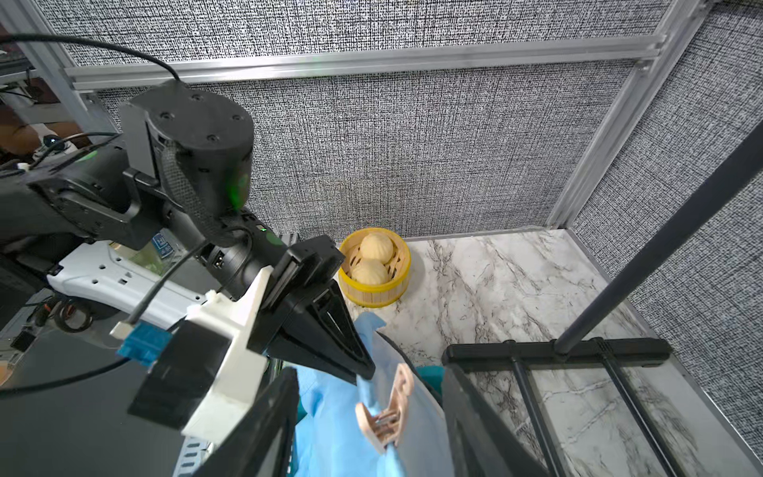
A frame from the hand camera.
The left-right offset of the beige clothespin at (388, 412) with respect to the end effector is 0.9 centimetres right.
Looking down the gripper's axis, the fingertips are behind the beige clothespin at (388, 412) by 3.6 centimetres.
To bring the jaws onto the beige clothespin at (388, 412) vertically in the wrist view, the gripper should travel 7.6 centimetres down.
